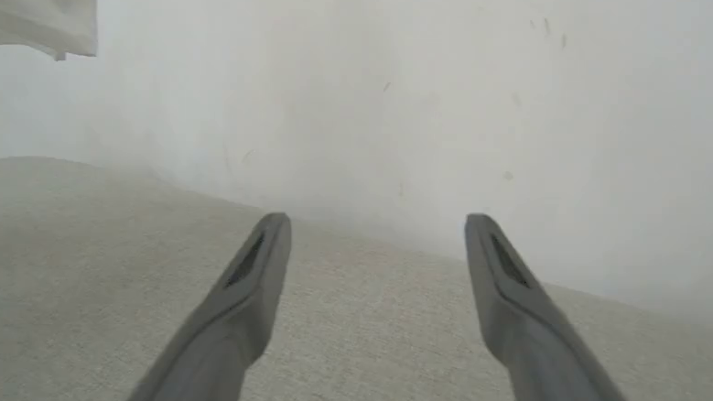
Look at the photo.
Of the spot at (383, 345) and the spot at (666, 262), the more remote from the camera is the spot at (666, 262).
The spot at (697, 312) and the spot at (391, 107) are 41.7 cm apart.
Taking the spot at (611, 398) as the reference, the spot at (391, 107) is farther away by 47.3 cm.
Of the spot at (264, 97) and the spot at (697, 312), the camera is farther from the spot at (264, 97).
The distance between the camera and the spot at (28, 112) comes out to 84.3 cm.
